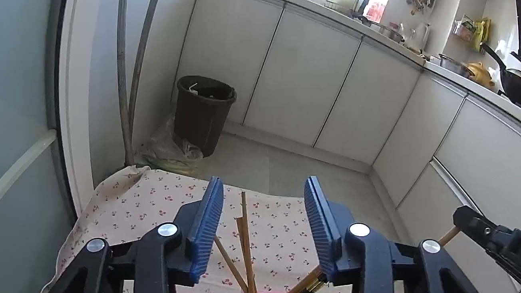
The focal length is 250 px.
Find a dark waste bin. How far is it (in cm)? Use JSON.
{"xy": [204, 102], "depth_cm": 92.6}
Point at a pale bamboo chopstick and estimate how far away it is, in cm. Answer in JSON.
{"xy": [228, 260], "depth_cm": 24.1}
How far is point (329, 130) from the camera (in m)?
1.301
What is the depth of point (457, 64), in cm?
97.4
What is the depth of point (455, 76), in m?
0.852
